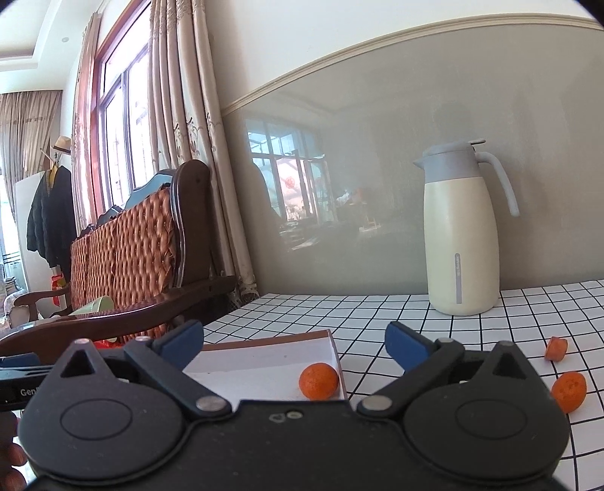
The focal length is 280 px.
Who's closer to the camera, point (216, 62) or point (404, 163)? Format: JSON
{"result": "point (404, 163)"}

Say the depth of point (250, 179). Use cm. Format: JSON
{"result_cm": 74.7}

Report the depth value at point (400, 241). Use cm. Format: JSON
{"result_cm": 55.6}

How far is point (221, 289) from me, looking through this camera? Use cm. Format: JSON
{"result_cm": 69.6}

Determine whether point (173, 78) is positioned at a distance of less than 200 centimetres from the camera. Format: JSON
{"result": true}

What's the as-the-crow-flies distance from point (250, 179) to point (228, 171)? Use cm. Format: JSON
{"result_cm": 6.5}

